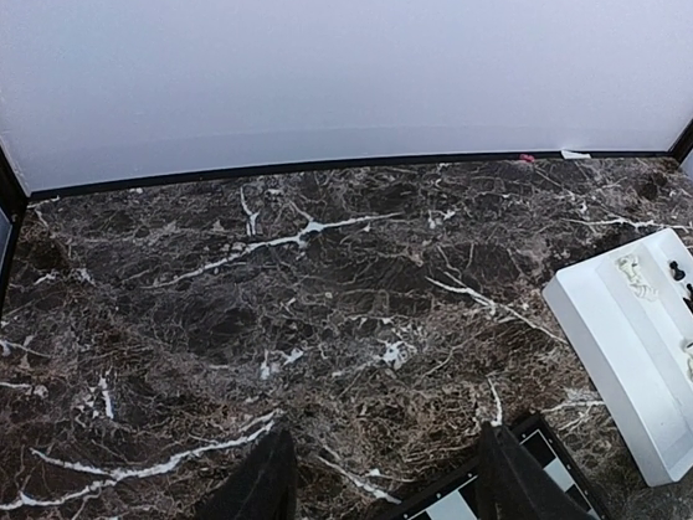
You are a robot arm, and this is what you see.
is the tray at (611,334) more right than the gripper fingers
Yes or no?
yes
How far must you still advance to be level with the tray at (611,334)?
11.0 inches
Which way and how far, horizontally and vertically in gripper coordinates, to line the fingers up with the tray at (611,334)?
right by 10.5 inches / down by 8.0 inches
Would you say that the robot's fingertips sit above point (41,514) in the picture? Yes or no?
yes
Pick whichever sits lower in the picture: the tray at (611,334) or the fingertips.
the fingertips
